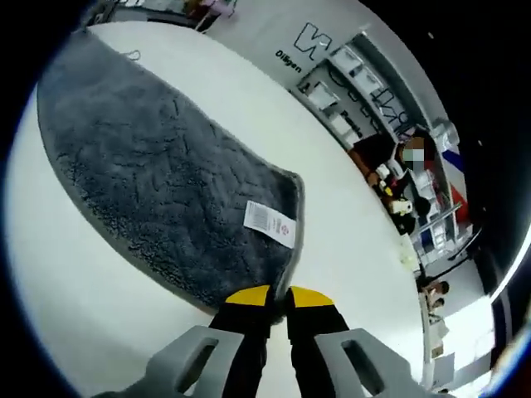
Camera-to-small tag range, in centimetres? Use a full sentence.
The small tag is at a depth of 14.5 centimetres.
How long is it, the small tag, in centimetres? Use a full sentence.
Tip to tip, the small tag measures about 4.9 centimetres.
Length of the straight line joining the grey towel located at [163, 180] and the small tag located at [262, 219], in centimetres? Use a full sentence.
In the real scene, the grey towel located at [163, 180] and the small tag located at [262, 219] are separated by 8.5 centimetres, point to point.
